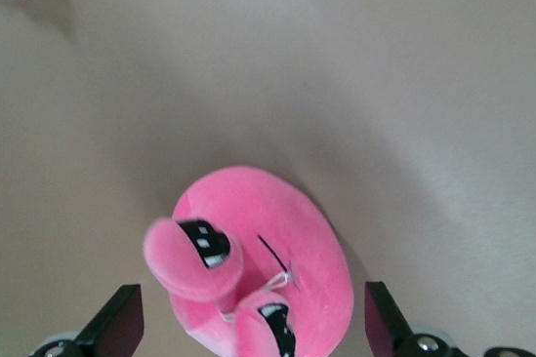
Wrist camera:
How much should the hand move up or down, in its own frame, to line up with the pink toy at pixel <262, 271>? Move 1.3in down.
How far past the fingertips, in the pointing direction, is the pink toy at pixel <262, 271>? Something like 3.6in.
